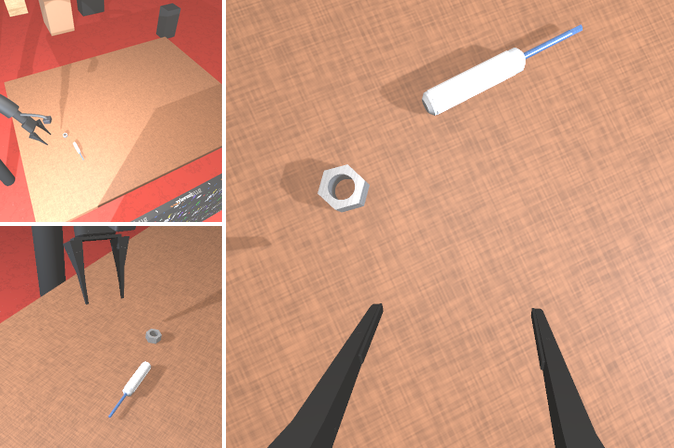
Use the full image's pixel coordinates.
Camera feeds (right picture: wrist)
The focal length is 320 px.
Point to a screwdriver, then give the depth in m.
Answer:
(483, 75), 0.208 m

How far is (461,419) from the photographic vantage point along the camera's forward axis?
20.5 centimetres

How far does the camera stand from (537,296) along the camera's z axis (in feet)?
0.698

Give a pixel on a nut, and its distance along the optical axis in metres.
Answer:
(332, 182), 0.208 metres

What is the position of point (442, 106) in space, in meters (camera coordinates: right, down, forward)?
(-0.005, -0.078, 0.210)

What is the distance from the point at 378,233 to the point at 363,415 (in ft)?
0.376

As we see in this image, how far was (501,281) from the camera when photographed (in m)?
0.213

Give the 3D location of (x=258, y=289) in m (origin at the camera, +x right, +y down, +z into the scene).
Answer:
(-0.120, 0.042, 0.209)

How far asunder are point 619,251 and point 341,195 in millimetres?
196

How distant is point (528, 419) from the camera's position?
0.205m

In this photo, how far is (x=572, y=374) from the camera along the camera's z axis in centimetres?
20.9

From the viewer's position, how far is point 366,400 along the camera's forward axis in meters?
0.205

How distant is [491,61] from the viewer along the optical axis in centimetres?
21.0

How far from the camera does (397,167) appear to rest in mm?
218

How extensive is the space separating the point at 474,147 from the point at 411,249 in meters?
0.083

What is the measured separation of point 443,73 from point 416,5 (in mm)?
54
